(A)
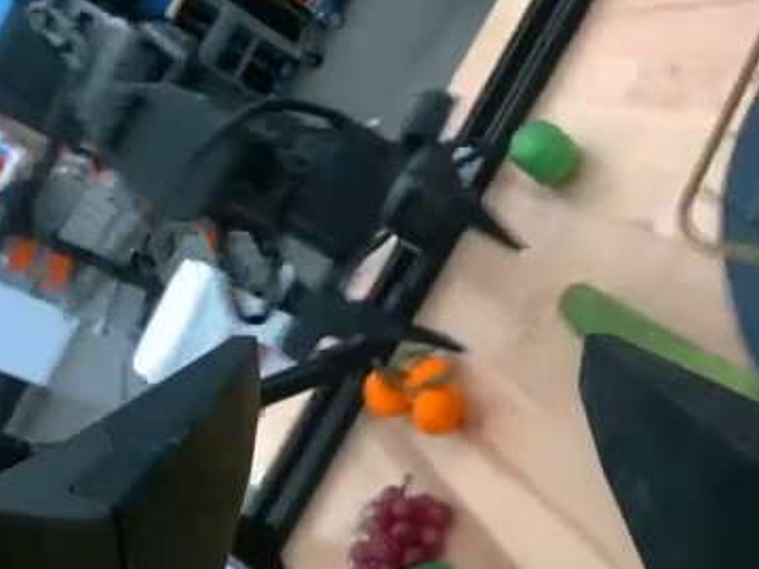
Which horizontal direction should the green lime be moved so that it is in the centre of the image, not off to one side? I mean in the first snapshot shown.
Left

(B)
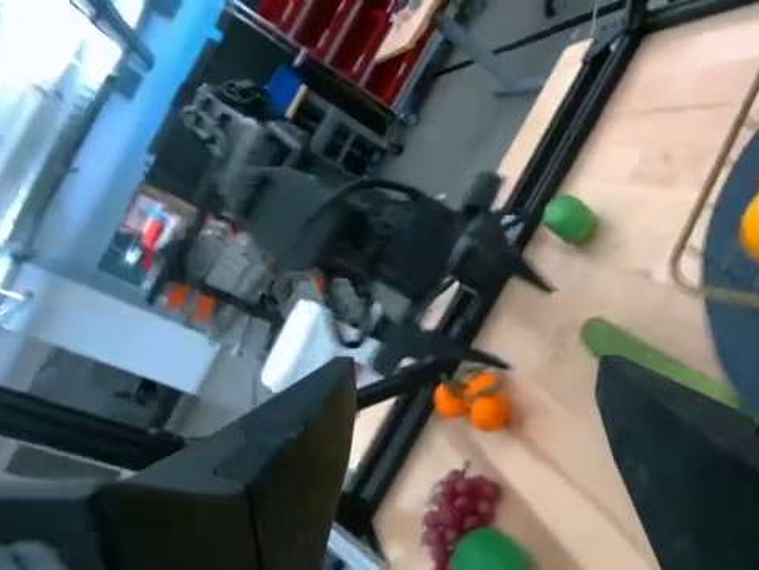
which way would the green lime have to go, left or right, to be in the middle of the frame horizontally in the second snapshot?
Left

